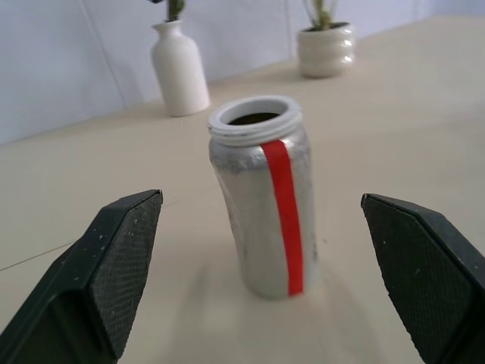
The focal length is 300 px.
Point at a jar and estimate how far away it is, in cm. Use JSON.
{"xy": [265, 205], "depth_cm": 14.4}
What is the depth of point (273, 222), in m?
0.15
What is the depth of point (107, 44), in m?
0.58
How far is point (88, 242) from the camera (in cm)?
6.5
